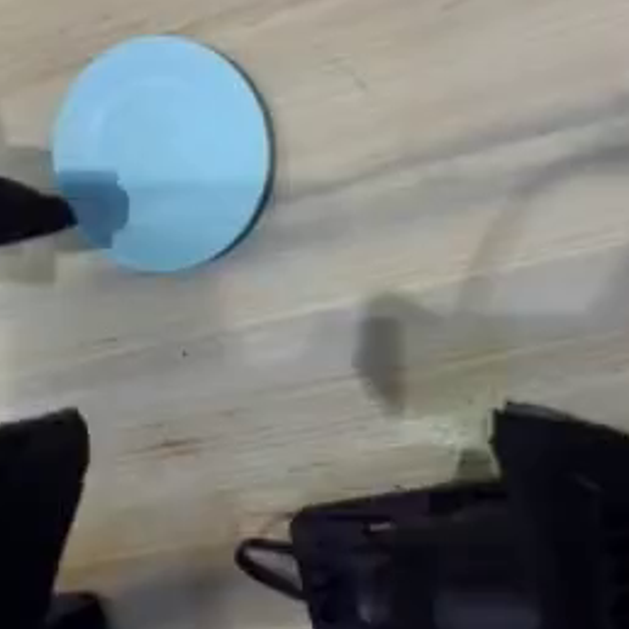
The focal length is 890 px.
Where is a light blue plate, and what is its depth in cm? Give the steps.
Pixel: (162, 147)
Edges: (163, 37), (163, 271)
Span in the image = 271 − 37 = 234 px
Actual span ≈ 11.4 cm
Distance from the camera = focal length × actual span ÷ span in the image = 890 × 11.4 ÷ 234 = 43.4 cm
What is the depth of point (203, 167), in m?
0.44
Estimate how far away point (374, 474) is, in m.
0.45
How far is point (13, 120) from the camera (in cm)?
46.7
